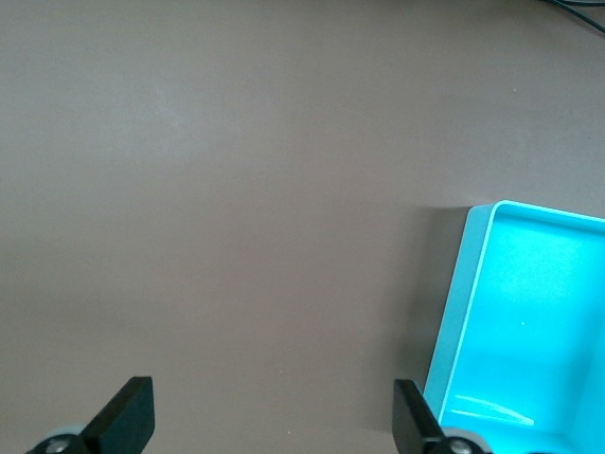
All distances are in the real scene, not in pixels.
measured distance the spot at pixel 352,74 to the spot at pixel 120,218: 38.0cm
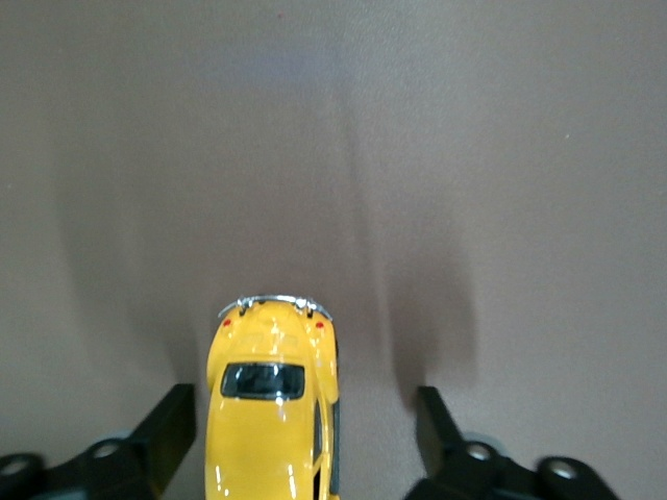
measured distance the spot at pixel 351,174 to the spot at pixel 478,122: 5.0cm
